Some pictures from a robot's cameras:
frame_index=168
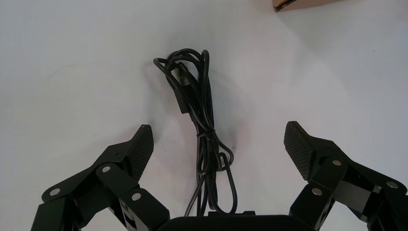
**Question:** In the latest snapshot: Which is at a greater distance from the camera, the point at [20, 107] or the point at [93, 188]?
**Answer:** The point at [20, 107].

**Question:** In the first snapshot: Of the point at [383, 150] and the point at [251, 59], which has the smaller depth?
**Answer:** The point at [251, 59].

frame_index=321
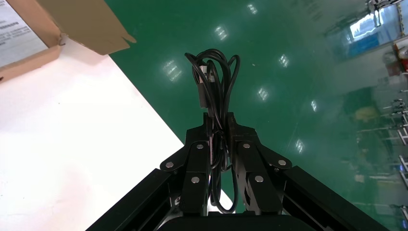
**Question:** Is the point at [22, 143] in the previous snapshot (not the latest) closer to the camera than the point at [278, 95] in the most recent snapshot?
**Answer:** Yes.

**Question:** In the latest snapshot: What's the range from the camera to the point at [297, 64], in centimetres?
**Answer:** 191.5 cm.

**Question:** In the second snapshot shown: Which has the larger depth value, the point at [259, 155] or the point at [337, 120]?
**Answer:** The point at [337, 120].

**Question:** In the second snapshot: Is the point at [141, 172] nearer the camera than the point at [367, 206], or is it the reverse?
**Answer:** The point at [141, 172].

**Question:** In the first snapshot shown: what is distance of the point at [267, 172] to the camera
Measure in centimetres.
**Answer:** 20.3 cm.

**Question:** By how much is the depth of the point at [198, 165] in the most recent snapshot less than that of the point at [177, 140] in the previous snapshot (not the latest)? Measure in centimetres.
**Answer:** 6.8 cm.

